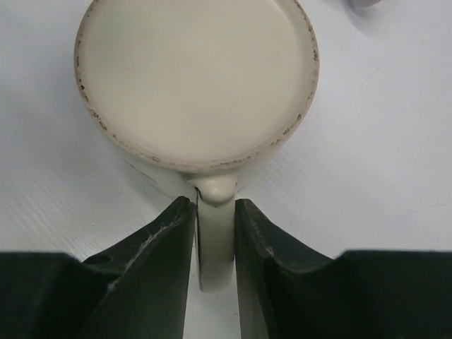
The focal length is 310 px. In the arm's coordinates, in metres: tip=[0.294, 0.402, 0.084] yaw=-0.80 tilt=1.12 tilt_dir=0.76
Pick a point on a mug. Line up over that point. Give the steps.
Mug: at (196, 68)
Where the gripper would land: (212, 205)
Error right in the picture ≈ -0.009 m
Error up in the picture ≈ 0.051 m
Picture right, in the arm's axes = (cos(yaw), sin(yaw)) = (cos(-0.80), sin(-0.80)) = (0.697, -0.717)
Picture up, in the arm's axes = (-sin(yaw), cos(yaw)) = (0.717, 0.697)
Move = error right · picture right + error up · picture up = -0.009 · (0.697, -0.717) + 0.051 · (0.717, 0.697) = (0.030, 0.042) m
New position = tip + move = (0.294, 0.402) + (0.030, 0.042) = (0.324, 0.444) m
Distance to move = √(0.030² + 0.042²) = 0.052 m
Lined up already (within 0.02 m)? 0.052 ≥ 0.02, so no
